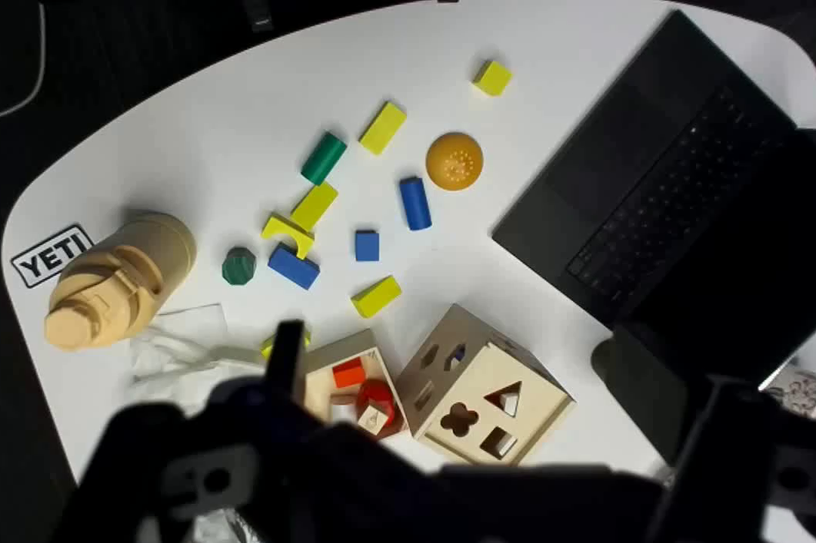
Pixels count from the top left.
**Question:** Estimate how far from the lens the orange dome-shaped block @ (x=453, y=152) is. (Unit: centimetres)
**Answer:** 69.3

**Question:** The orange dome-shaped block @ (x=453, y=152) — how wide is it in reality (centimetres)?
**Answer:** 7.0

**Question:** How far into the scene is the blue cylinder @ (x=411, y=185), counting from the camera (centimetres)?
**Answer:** 68.8

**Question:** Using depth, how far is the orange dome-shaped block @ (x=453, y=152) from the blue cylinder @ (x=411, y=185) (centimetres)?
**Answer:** 6.6

